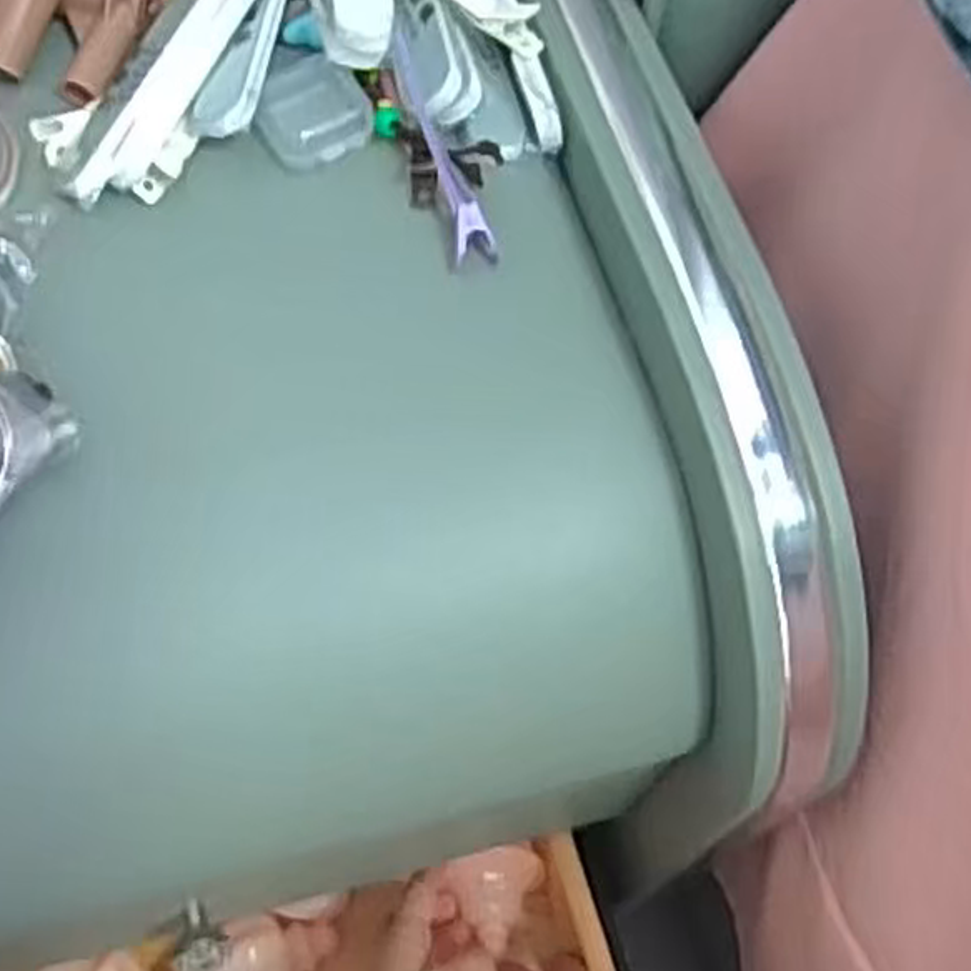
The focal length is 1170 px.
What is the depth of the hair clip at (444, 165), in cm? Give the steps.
Opposite edges: (397, 29), (476, 256)
True span ≈ 7.6 cm
Apparent span = √((476 - 397)² + (256 - 29)²) = 240 px
Distance = focal length × true span / apparent span = 1170 × 7.6 / 240 = 37.0 cm
